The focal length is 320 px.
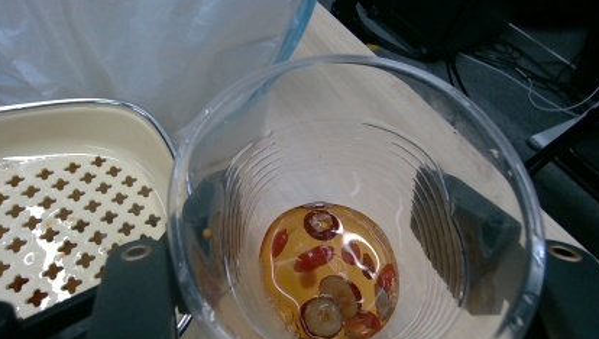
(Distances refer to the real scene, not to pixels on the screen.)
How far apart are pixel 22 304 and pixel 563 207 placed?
1.586 meters

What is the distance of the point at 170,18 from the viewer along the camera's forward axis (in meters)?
0.145

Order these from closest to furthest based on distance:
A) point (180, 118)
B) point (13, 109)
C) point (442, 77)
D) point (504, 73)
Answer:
1. point (13, 109)
2. point (180, 118)
3. point (442, 77)
4. point (504, 73)

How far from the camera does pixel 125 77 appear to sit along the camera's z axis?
0.163 meters

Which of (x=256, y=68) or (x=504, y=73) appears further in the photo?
(x=504, y=73)

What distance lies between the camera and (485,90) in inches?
64.02

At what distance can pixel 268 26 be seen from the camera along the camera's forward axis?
17.7 centimetres

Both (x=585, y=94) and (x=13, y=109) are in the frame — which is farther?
(x=585, y=94)

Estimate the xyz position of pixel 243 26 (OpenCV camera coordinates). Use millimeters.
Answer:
(-29, -75, 165)

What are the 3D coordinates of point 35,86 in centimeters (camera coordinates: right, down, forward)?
(-13.7, -4.3, 16.1)

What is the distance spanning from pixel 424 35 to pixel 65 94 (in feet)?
5.917

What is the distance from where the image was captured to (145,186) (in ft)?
0.563

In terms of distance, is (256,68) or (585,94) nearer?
(256,68)

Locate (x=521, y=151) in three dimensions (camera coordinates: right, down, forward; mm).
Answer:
(987, -81, 1389)

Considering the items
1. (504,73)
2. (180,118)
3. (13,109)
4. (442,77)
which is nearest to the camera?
(13,109)

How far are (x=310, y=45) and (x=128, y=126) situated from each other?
348 mm

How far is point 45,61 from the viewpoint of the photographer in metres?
0.154

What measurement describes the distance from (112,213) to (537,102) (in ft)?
6.721

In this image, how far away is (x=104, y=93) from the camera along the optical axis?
170 millimetres

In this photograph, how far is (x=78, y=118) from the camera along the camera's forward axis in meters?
0.166

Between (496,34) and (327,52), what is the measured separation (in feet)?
6.292

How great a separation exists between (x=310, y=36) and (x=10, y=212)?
422mm

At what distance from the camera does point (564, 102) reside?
1.676 meters
